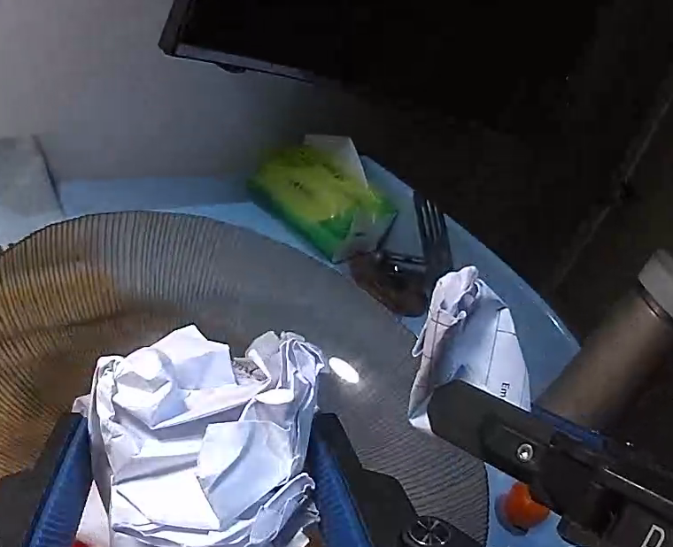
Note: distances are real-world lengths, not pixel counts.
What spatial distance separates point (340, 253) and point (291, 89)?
191 mm

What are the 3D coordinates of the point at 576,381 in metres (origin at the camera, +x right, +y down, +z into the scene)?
(0.205, 0.086, 0.420)

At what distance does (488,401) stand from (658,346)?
307mm

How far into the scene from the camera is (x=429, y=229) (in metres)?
0.53

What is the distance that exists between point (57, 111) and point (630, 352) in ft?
1.62

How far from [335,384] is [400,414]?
0.152 feet

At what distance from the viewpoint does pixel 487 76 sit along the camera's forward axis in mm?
652

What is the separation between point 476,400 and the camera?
0.527 feet

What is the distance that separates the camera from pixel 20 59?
1.063 ft

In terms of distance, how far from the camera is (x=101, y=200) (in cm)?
43.2

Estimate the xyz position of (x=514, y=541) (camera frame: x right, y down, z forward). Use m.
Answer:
(0.143, 0.192, 0.357)

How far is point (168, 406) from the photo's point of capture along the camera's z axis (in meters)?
0.10

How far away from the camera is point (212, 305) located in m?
0.35

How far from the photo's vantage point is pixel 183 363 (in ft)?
0.34

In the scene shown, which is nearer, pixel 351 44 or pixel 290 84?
pixel 351 44

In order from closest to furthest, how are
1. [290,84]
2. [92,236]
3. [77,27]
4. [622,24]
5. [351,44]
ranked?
1. [92,236]
2. [77,27]
3. [351,44]
4. [290,84]
5. [622,24]

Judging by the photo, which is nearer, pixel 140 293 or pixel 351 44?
pixel 140 293
